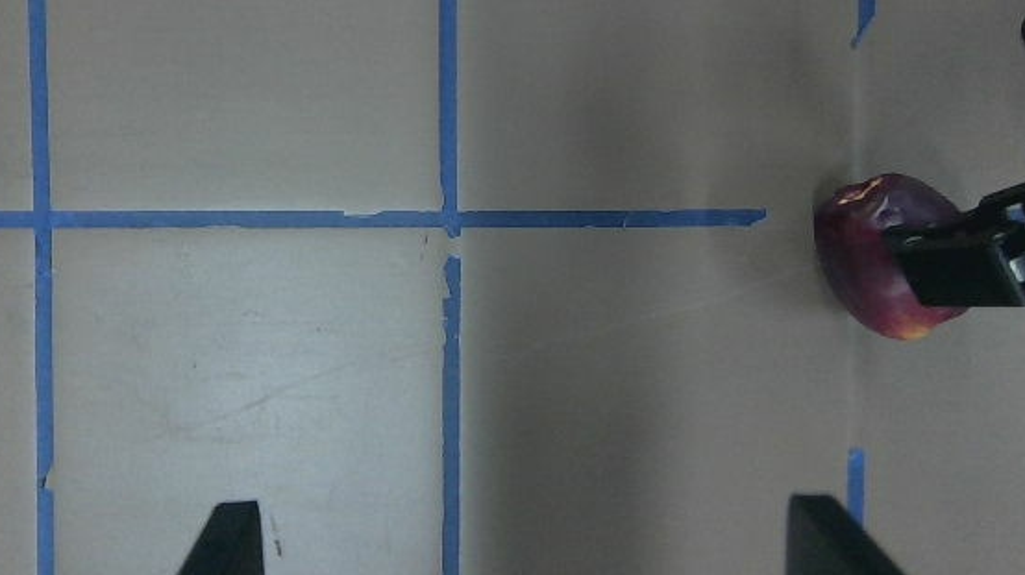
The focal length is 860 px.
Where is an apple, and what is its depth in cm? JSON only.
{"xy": [861, 269], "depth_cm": 45.2}
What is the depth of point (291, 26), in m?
0.501
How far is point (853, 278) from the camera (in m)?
0.458
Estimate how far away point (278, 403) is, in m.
0.508
